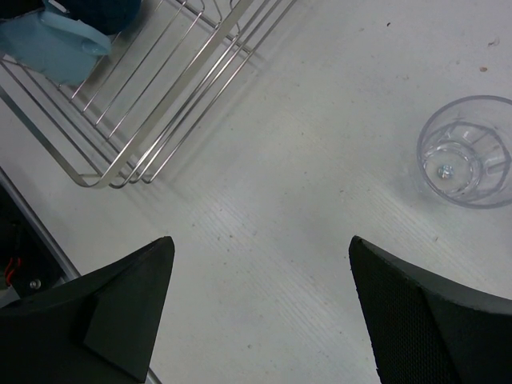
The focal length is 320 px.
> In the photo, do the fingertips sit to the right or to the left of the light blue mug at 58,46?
right
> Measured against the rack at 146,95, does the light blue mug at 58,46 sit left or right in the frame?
left
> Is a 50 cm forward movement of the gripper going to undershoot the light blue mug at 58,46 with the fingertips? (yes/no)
no
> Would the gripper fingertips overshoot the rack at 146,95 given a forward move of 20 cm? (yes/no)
no
